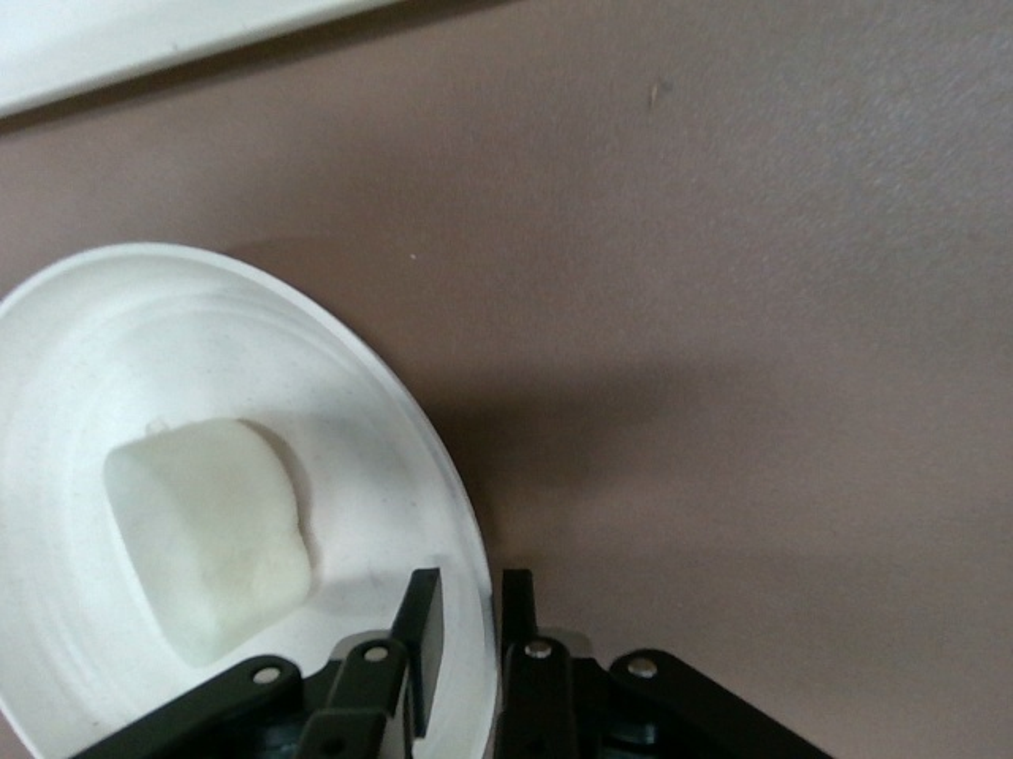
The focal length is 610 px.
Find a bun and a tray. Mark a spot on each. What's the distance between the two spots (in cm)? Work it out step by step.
Bun: at (208, 535), depth ≈ 15.9 cm
Tray: at (113, 48), depth ≈ 17.8 cm
Gap in the image plane ≈ 14.3 cm
Depth gap = 17.8 − 15.9 = 1.9 cm
Straight-line distance = √(gap in the image plane² + depth gap²) = √(14.3² + 1.9²) = 14.4 cm
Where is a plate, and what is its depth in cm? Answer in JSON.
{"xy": [95, 342], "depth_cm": 18.4}
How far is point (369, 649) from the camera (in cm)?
11.8
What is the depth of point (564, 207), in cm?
15.1
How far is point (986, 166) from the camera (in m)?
0.124
